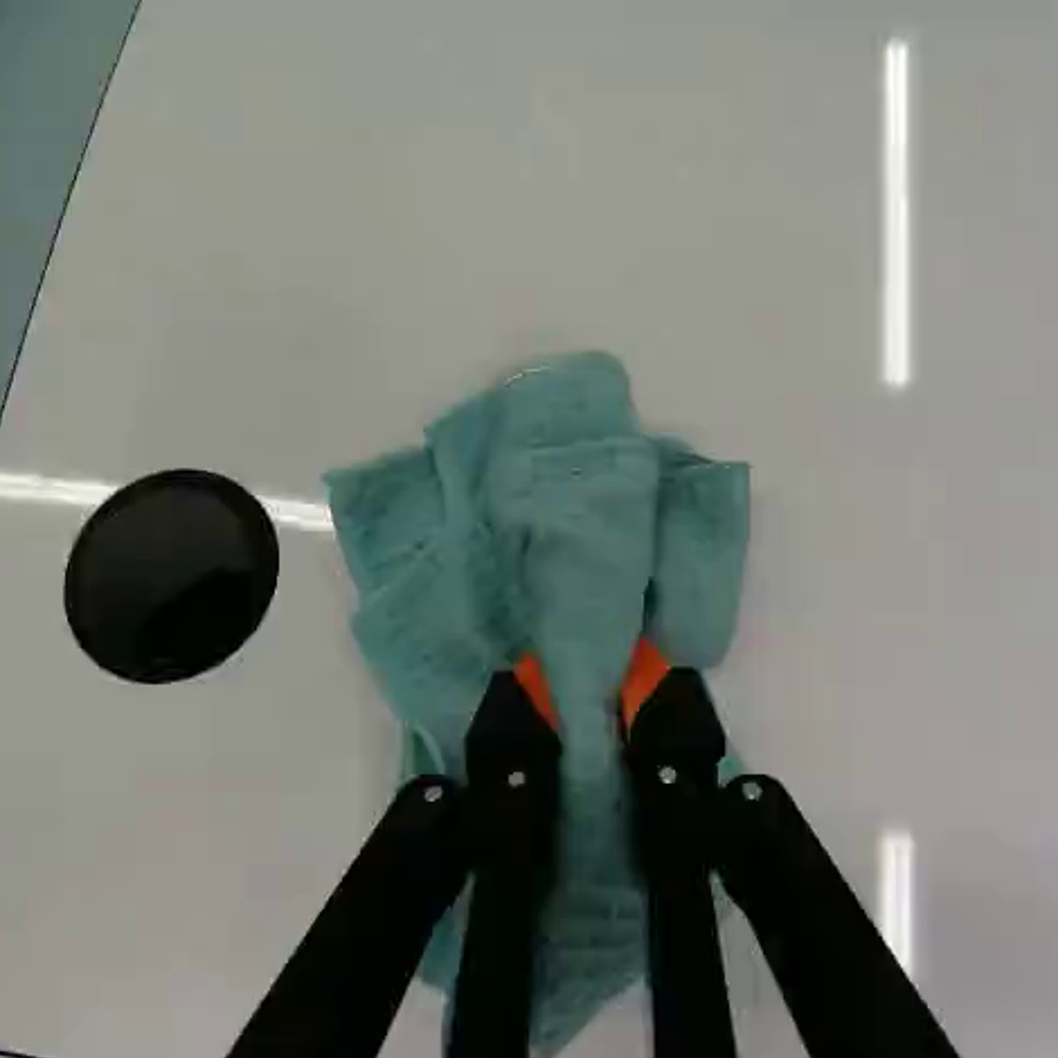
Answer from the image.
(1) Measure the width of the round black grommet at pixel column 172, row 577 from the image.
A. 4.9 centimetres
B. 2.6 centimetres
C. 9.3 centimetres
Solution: C
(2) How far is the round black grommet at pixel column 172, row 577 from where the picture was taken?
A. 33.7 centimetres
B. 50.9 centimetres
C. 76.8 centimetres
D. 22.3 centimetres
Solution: D
